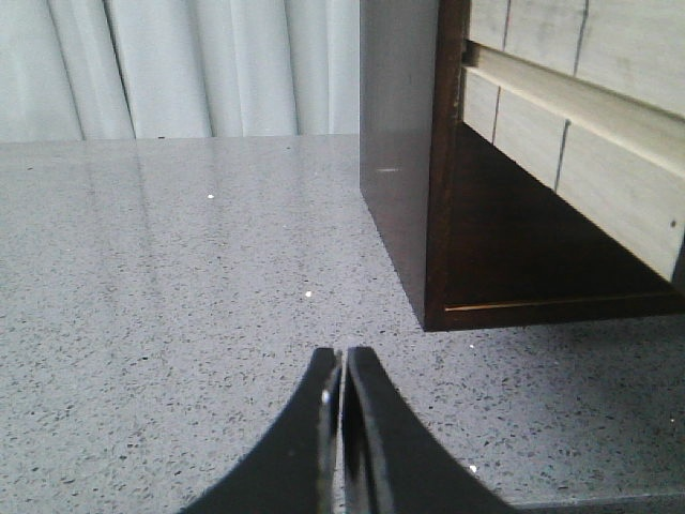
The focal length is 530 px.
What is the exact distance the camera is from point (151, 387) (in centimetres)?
25.7

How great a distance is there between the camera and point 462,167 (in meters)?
0.258

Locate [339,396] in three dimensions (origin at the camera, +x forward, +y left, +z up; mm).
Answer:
(95, 1, -29)

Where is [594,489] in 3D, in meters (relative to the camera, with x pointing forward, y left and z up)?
(0.199, -0.094, -0.095)

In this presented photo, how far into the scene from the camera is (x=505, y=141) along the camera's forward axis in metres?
0.206

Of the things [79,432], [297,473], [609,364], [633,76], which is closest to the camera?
[297,473]

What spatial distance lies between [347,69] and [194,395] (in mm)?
573

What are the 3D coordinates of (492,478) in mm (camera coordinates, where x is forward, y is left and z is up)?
(205, -58, -93)

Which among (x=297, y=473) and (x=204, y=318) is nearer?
(x=297, y=473)

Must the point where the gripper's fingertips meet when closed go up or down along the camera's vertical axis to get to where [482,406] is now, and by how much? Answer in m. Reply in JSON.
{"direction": "down", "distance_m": 0.044}

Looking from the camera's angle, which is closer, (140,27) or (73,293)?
(73,293)

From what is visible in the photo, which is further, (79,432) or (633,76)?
(79,432)

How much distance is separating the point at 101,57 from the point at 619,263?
669mm

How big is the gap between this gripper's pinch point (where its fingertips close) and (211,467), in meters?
0.124

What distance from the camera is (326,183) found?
554mm

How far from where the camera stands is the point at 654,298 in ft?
0.986

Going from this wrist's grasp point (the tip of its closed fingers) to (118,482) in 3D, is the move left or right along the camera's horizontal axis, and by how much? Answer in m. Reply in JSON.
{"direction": "left", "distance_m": 0.087}

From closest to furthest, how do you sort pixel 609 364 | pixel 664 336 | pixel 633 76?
pixel 633 76 < pixel 609 364 < pixel 664 336

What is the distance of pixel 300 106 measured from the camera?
2.480 feet

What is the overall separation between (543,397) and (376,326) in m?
0.095

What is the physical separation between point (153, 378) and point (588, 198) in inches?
8.42

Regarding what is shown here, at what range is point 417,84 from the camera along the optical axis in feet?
0.889

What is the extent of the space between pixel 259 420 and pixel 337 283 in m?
0.129

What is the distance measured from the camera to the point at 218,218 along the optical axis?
1.515 feet

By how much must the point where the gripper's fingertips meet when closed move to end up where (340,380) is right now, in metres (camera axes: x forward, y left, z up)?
(-0.015, 0.000, 0.005)

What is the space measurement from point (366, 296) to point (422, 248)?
6.7 cm

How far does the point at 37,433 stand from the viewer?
231 mm
